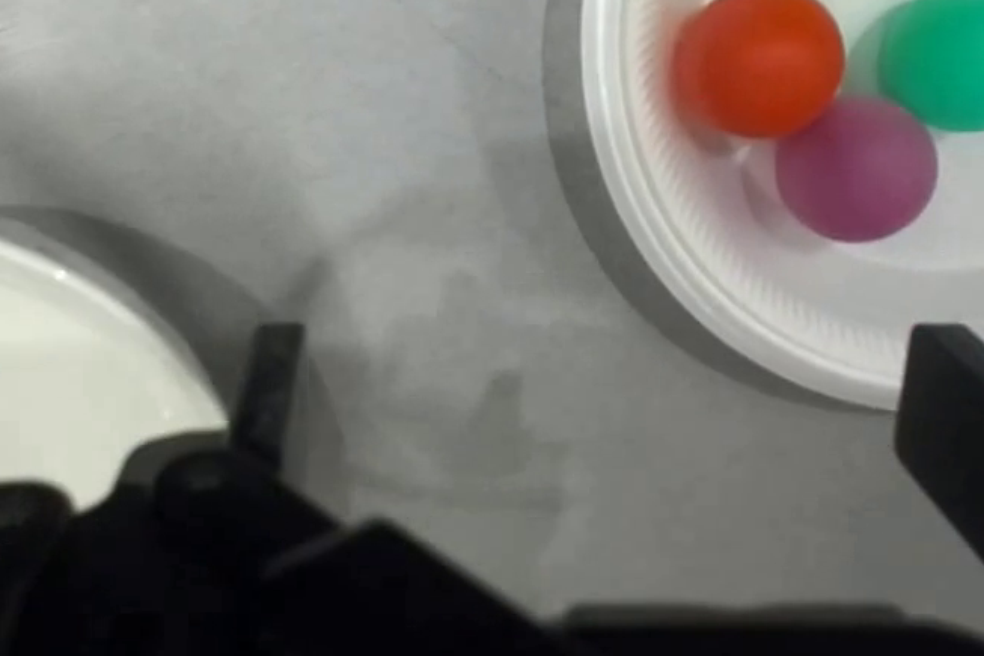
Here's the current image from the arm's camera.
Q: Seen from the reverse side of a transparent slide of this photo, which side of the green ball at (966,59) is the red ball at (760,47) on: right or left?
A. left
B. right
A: B
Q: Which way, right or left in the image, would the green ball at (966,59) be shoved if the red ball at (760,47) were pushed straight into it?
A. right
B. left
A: A
